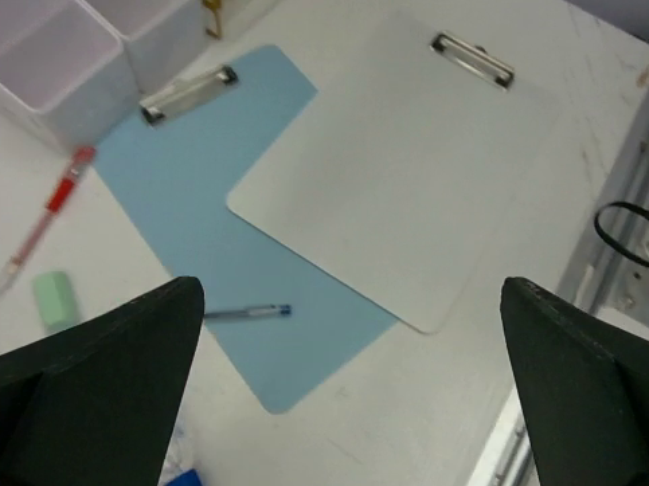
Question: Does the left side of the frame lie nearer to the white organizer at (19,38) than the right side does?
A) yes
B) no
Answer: A) yes

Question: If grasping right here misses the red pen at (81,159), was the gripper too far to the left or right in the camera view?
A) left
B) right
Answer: B) right

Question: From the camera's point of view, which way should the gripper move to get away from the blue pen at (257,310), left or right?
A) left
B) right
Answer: B) right

